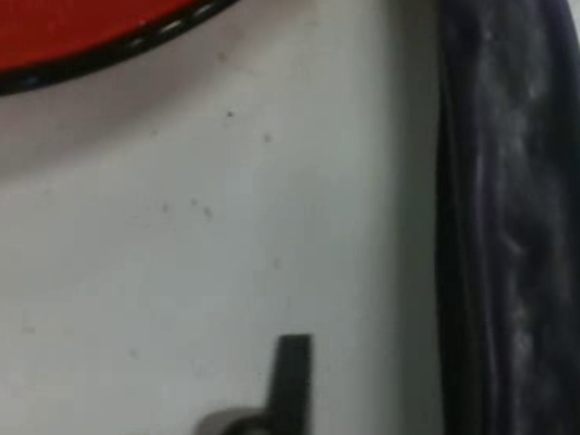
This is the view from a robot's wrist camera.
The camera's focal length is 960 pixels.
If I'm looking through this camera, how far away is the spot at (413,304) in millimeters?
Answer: 222 millimetres
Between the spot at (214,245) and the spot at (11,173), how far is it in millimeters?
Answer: 51 millimetres
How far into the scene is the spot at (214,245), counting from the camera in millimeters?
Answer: 228 millimetres
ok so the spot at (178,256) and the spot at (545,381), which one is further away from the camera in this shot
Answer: The spot at (178,256)
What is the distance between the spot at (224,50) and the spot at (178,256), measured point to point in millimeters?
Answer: 53 millimetres
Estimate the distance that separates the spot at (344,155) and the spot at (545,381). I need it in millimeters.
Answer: 78 millimetres
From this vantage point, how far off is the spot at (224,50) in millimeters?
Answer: 239 millimetres
